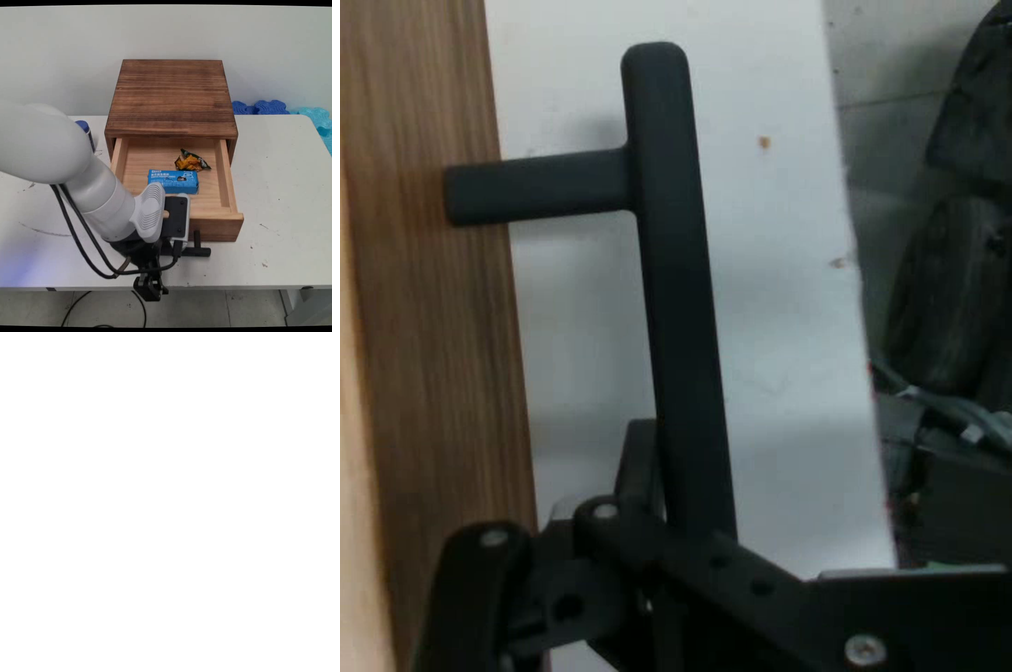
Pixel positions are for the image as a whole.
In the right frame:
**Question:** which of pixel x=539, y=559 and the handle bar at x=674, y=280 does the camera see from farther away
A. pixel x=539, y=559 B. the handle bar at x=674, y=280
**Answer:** B.

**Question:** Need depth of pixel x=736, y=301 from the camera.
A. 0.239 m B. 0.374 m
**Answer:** A.

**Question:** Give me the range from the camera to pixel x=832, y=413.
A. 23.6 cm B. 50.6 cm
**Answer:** A.

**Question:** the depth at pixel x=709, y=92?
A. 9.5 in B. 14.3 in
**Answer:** A.

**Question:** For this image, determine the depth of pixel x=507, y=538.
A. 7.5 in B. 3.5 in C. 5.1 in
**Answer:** C.

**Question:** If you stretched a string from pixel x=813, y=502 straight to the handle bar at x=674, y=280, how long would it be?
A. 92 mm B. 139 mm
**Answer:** A.

